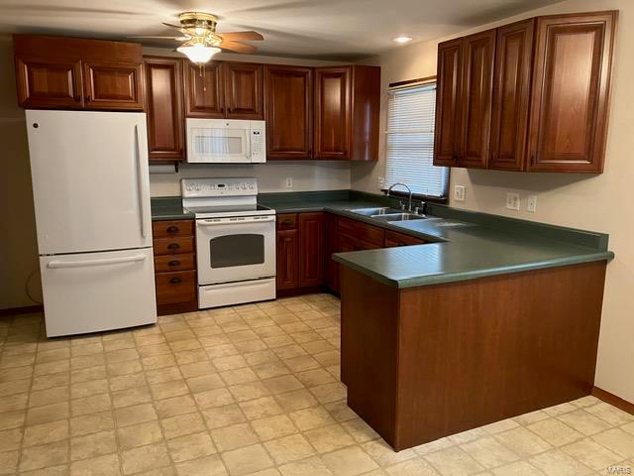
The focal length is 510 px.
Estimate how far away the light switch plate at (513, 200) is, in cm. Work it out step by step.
Opposite edges: (512, 192), (512, 210)
True size ≈ 12.0 cm
Apparent size = 210 - 192 = 18 px
Distance from the camera = focal length × true size / apparent size = 510 × 12.0 / 18 = 340.0 cm
